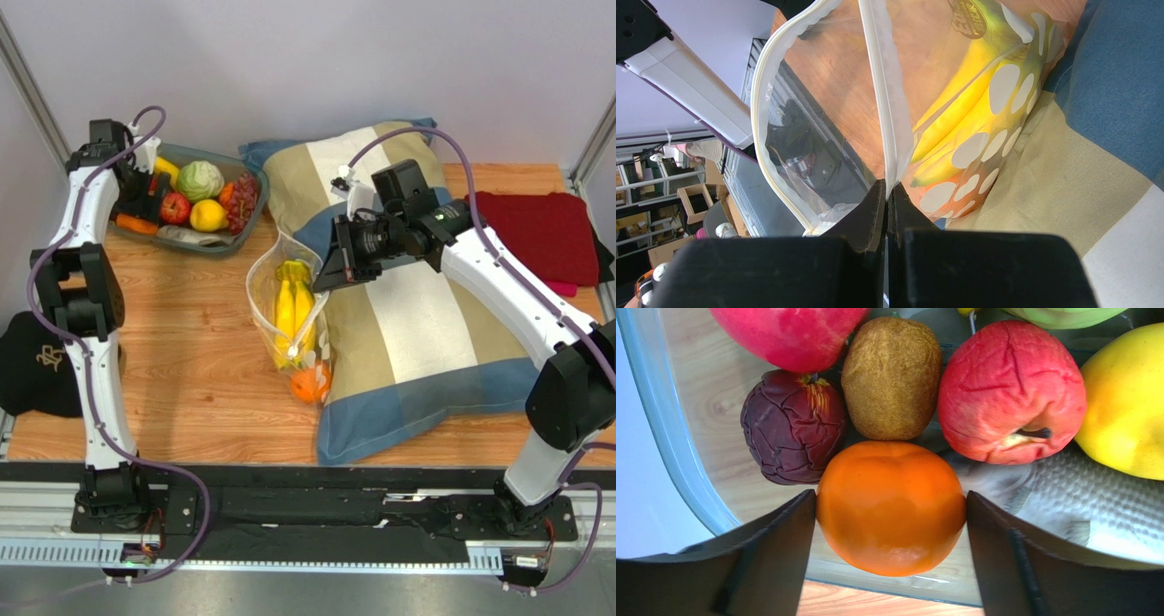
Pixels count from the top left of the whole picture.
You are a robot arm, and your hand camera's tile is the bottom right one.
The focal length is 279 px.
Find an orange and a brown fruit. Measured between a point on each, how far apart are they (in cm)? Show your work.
Orange: pixel (892, 526), depth: about 12.2 cm
Brown fruit: pixel (892, 375), depth: about 13.9 cm
Difference across the image: about 7.2 cm
Depth difference = 13.9 - 12.2 = 1.7 cm
Total distance = sqrt(difference across the image^2 + depth difference^2) = sqrt(7.2^2 + 1.7^2) = 7.4 cm
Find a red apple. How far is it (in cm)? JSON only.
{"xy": [1011, 391], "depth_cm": 10.7}
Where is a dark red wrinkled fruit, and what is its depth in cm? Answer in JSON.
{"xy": [792, 427], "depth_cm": 15.0}
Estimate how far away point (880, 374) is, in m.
0.139
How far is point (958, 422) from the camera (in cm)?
12.0
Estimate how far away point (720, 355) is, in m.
0.201
